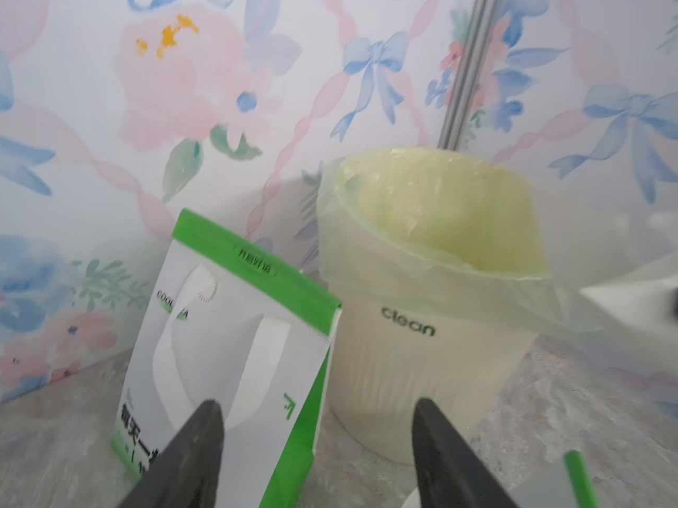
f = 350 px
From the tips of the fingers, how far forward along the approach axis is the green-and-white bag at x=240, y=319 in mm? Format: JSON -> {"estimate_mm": 186}
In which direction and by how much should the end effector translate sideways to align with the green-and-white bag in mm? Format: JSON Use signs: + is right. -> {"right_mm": -72}
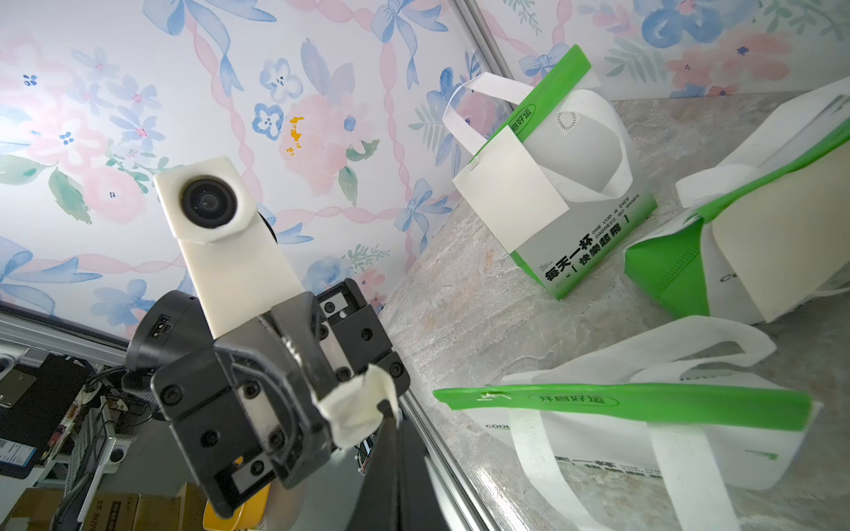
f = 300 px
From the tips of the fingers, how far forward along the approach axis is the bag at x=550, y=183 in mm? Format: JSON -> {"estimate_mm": 315}
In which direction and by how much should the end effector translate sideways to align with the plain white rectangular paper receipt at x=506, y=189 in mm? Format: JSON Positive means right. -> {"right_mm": 125}
